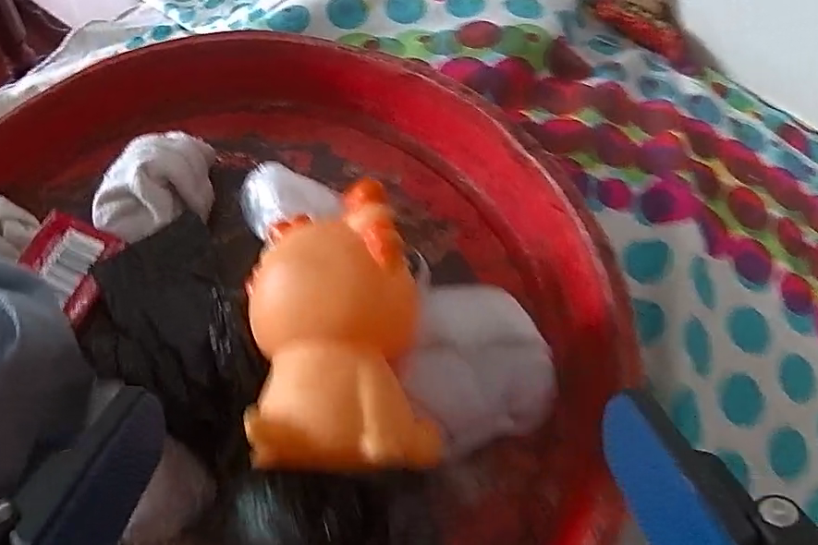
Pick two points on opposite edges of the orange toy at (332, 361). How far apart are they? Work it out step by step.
Actual size ≈ 6.7 cm
Edges: (310, 220), (349, 470)
Size in pixels = √((349 - 310)² + (470 - 220)²) = 253 px
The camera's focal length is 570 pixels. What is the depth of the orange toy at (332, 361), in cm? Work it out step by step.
Depth = focal length · actual size / size in pixels = 570 · 6.7 / 253 = 15.1 cm
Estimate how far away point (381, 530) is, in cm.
16.0
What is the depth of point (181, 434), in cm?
16.0
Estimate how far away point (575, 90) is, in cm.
30.3
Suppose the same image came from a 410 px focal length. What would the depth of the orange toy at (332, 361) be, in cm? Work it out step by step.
Depth = focal length · actual size / size in pixels = 410 · 6.7 / 253 = 10.9 cm
